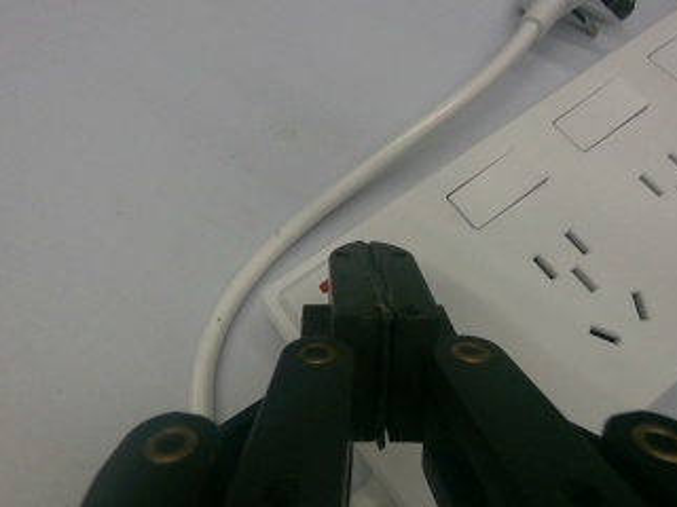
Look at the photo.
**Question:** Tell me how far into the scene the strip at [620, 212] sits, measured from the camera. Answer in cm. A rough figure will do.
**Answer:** I'd estimate 13cm.

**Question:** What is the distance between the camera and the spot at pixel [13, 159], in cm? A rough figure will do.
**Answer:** Looks like 17cm.

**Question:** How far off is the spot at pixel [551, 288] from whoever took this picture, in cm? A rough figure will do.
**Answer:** Roughly 13cm from the viewpoint.

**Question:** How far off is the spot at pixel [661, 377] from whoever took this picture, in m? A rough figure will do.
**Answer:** Roughly 0.12m.

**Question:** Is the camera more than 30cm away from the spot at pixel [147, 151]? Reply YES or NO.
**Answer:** NO.

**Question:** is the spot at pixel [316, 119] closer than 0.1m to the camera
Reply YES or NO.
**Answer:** NO.

